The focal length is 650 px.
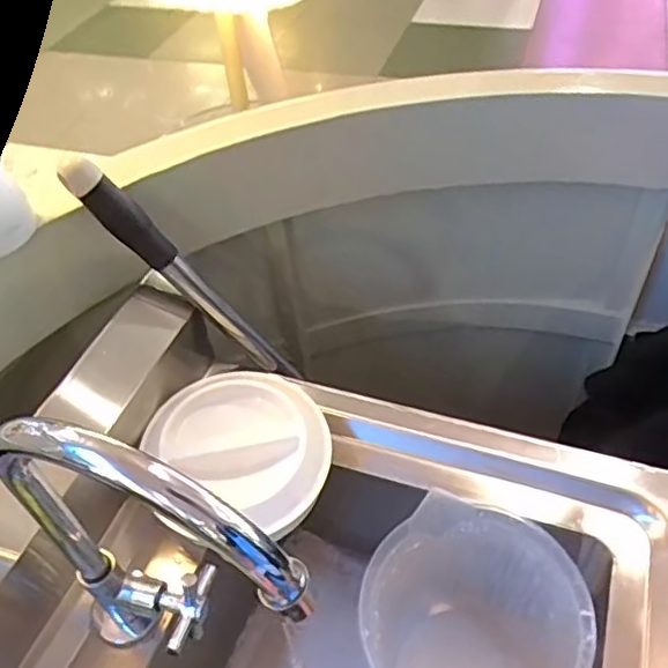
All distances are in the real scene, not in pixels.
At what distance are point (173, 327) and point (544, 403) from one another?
559 millimetres

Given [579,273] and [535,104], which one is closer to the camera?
[535,104]

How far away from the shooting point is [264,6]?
1.01 meters

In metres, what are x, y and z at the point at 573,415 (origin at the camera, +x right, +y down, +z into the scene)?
(0.333, 0.113, 0.907)

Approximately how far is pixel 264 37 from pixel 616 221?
648 mm

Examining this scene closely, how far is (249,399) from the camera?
1.881 ft

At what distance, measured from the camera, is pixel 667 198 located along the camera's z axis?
26.71 inches

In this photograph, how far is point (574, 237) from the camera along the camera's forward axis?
0.76 meters

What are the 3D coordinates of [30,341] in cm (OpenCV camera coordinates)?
(-25.1, 0.6, 54.2)

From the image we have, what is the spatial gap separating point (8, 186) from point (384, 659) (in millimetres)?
509

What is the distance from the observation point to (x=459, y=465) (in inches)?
22.56

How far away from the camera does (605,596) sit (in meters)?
0.50

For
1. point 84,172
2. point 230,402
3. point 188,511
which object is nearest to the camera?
point 188,511

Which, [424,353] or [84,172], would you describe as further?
[424,353]

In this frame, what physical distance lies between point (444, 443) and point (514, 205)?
28.7 centimetres

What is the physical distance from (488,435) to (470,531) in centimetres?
9.0

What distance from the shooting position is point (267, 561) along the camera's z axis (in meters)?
0.27

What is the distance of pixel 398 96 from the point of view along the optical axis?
0.59m

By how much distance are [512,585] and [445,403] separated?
37.4 centimetres

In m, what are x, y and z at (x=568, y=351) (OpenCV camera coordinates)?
(0.324, 0.025, 0.905)

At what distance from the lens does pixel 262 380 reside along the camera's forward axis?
1.889 feet

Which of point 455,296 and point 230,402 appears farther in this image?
point 455,296

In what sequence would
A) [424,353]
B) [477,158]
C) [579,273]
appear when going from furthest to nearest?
1. [424,353]
2. [579,273]
3. [477,158]
